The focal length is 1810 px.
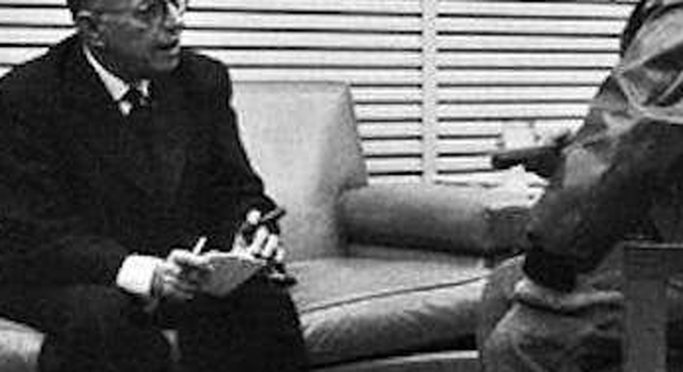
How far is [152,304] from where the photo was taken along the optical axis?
12.0ft

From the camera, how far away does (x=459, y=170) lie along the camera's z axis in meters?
5.81

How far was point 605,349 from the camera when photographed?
10.5 ft

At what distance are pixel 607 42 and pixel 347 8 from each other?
1153mm

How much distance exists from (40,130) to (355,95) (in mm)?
1779

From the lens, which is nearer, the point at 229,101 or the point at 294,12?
the point at 229,101

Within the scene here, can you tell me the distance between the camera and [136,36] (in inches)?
156

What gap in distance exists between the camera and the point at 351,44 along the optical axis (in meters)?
5.51

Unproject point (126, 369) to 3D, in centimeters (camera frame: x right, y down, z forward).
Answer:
(-42, 36, 355)

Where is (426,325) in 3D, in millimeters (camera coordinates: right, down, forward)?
(193, 319, 4142)

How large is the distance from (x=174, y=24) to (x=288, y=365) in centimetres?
81

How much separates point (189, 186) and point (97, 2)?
0.46 meters

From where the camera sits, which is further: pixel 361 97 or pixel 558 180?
pixel 361 97

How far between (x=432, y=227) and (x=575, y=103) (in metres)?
1.54

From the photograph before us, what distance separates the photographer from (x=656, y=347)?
3.03 m

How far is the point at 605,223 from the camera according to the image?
3.09 meters

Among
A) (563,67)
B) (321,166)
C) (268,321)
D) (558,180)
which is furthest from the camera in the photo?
(563,67)

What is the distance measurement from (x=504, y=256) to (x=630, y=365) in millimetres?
1582

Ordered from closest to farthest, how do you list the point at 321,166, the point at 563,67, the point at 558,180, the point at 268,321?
the point at 558,180 < the point at 268,321 < the point at 321,166 < the point at 563,67

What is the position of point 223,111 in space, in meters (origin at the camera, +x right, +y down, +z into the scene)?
(-0.27, -0.17, 4.18)

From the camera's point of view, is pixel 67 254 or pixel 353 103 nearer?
pixel 67 254

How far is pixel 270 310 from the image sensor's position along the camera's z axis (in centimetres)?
374

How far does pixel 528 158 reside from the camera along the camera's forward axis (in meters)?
3.51
